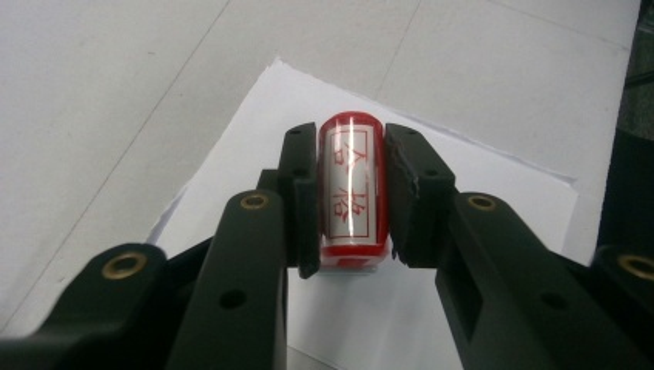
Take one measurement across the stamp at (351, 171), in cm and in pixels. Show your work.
Physical span ≈ 5.1 cm
Edges: (350, 111), (355, 268)
Span in the image = √((355 − 350)² + (268 − 111)²) = 157 px
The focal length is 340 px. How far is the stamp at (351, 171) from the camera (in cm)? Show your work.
Depth = focal length × physical span / span in the image = 340 × 5.1 / 157 = 11.0 cm
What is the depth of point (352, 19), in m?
0.17
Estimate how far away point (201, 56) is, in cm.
16.3
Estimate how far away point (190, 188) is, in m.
0.14
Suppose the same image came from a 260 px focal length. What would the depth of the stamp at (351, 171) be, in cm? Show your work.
Depth = focal length × physical span / span in the image = 260 × 5.1 / 157 = 8.4 cm
